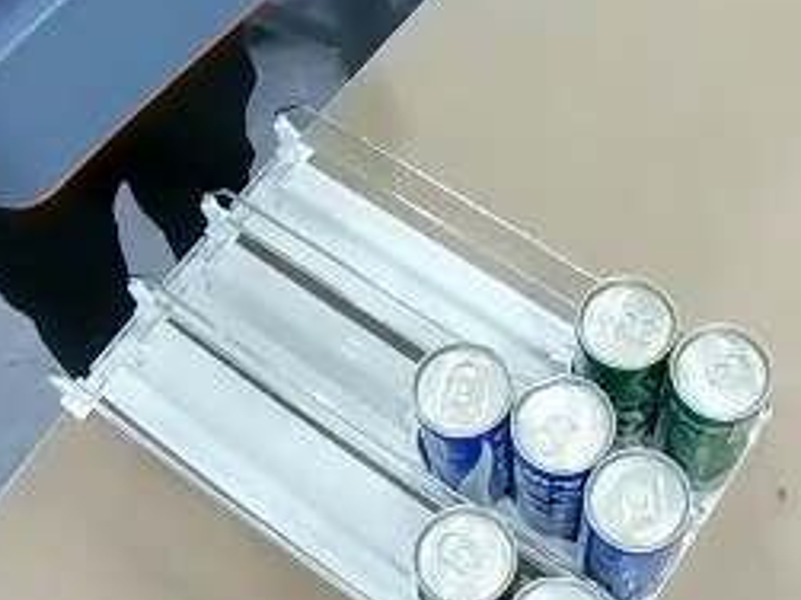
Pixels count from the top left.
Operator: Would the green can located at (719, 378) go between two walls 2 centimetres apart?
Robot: No
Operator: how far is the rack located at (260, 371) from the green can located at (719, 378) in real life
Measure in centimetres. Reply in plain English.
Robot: Somewhere around 30.4 centimetres.
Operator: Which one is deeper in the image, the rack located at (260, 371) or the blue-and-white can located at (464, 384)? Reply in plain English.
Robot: It's the rack.
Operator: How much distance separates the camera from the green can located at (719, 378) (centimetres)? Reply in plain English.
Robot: It's about 56.8 centimetres away.
